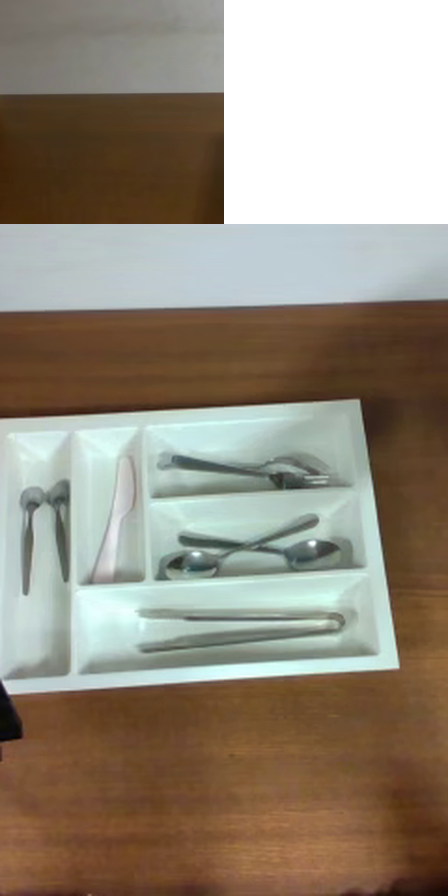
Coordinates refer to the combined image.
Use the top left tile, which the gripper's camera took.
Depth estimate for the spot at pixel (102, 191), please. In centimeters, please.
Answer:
40 centimeters
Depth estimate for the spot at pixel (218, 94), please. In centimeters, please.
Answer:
59 centimeters
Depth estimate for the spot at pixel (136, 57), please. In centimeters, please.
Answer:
63 centimeters
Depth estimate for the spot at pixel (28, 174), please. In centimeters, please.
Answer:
47 centimeters
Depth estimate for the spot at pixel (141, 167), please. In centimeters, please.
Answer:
43 centimeters
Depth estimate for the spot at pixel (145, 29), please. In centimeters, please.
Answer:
61 centimeters
